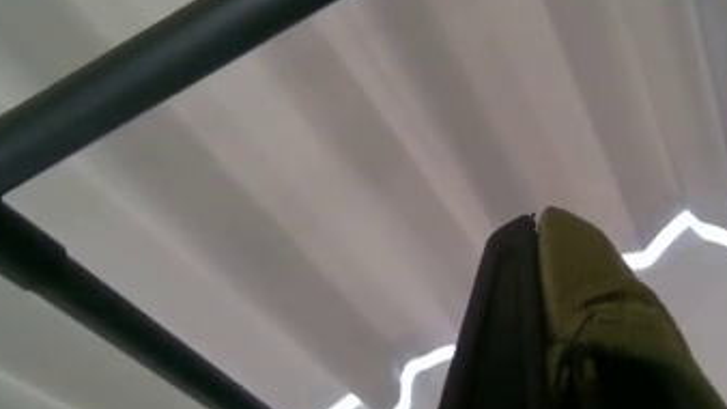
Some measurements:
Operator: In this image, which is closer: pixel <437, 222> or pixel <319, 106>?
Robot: Pixel <319, 106>.
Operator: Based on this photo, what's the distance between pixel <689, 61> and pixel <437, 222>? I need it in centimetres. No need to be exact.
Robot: 51cm.
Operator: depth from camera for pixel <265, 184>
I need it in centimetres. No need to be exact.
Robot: 112cm.
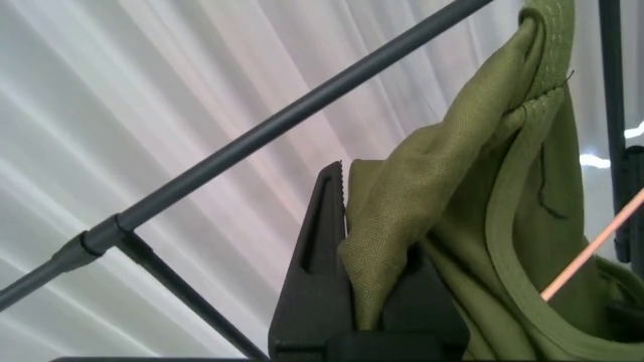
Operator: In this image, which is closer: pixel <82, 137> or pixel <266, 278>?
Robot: Pixel <82, 137>.
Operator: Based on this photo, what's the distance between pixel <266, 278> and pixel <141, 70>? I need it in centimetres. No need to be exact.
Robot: 84cm.
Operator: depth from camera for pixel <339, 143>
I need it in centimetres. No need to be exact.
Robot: 111cm.
